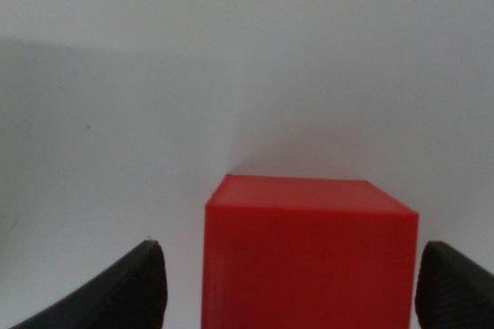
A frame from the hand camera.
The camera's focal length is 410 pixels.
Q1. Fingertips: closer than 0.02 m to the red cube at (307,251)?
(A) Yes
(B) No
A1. B

